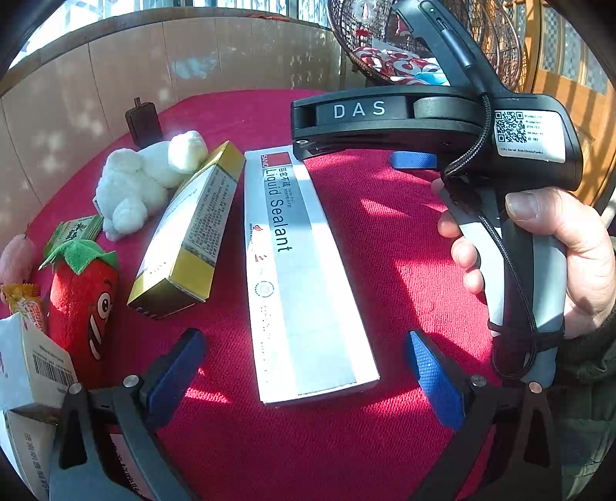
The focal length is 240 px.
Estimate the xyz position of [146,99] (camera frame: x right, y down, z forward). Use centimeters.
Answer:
(-34.6, -35.2, 33.9)

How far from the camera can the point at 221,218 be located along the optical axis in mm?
118

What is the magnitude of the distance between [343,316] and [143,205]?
0.141 m

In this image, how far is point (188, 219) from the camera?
0.325 feet

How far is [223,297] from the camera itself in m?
0.124

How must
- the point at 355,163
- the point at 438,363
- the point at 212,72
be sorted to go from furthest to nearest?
the point at 212,72 → the point at 355,163 → the point at 438,363

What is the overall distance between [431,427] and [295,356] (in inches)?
3.10

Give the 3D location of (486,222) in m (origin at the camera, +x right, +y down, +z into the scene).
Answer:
(0.086, -0.018, 0.087)

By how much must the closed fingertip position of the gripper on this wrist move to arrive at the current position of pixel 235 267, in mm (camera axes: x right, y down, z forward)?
(-41, -31, 6)

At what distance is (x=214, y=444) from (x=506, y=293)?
0.503 feet

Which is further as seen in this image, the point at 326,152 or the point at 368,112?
the point at 326,152

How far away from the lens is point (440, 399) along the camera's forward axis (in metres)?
0.068

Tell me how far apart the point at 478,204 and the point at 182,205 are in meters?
0.153

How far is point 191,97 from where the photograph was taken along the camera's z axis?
0.433 meters

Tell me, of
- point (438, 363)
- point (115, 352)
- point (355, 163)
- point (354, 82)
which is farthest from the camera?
point (354, 82)

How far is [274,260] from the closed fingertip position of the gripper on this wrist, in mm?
45

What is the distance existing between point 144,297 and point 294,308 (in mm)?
71

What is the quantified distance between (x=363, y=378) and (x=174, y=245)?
9.3 cm

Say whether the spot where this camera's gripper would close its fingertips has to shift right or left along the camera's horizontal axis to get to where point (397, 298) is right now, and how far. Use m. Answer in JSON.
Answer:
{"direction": "right", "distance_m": 0.052}

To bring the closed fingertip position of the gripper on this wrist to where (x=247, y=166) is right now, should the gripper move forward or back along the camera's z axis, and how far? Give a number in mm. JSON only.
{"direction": "forward", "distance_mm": 24}

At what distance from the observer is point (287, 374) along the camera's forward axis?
7.5 cm

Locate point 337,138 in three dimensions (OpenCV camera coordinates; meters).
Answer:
(0.015, -0.055, 0.097)

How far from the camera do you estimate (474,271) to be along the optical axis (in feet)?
0.336

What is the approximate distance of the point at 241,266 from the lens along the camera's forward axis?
0.447ft

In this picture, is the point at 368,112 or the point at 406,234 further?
the point at 406,234

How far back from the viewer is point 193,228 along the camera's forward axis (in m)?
0.098

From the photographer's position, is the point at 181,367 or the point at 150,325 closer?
the point at 181,367
